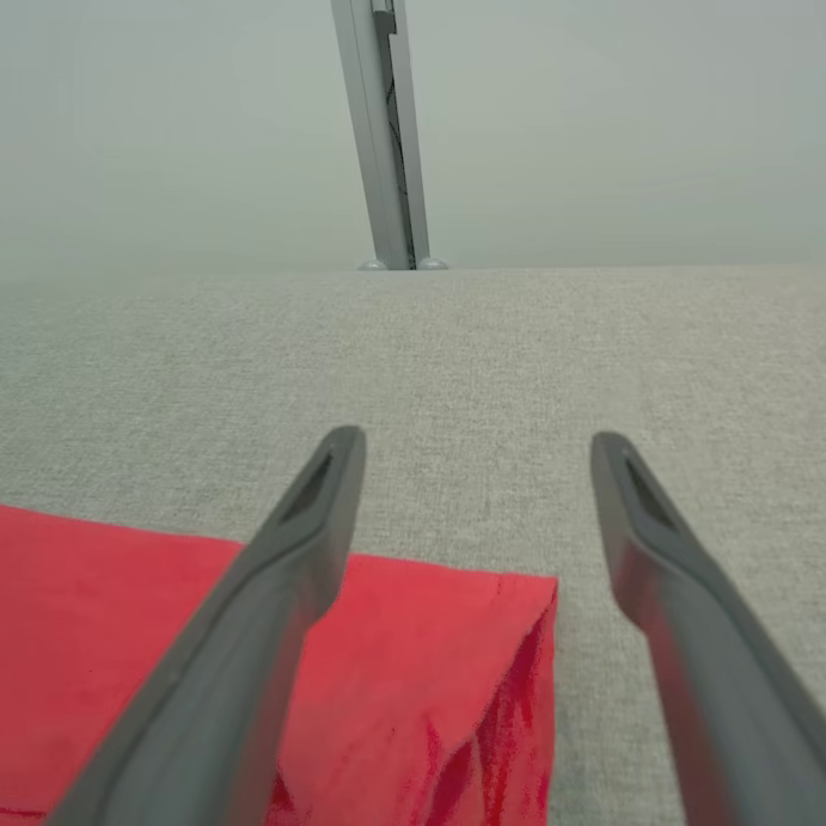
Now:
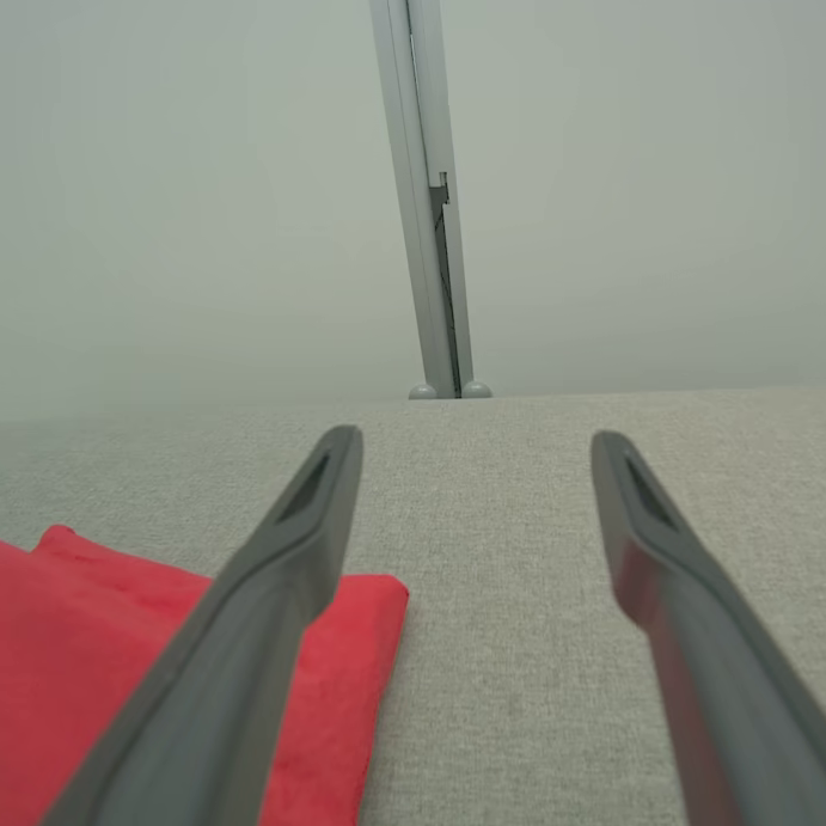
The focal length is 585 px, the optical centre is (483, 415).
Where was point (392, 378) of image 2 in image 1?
[338, 245]
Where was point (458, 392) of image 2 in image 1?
[412, 263]
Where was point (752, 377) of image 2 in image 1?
[739, 260]
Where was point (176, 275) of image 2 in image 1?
[77, 120]
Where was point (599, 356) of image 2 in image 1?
[570, 231]
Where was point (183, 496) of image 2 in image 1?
[29, 376]
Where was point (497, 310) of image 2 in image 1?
[454, 171]
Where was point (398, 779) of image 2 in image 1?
hidden
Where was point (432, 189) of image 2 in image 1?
[376, 17]
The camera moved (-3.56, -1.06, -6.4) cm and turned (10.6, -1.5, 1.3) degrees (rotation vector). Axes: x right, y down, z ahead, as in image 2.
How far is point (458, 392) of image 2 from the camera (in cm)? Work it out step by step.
Match in image 1: (412, 263)
Lens distortion: small
With the camera's turn undone = (412, 263) rotated by (-10.6, 1.5, -1.3) degrees = (427, 376)
Parallax in x = 427 − 458 = -31 px
Pixels from centre = 427 − 483 = -56 px
Depth = (focal length × move right − pixels from centre × move ahead) / parallax = (585 × (-3.56) − (-56) × (-6.4)) / (-31) = (-2082.6 − 358.4) / (-31) = -2441 / (-31) = 78.7 cm
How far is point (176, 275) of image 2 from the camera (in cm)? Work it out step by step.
Match in image 1: (77, 120)
Lens distortion: too large to triangulate
Depth by eye ≈ 72.4 cm
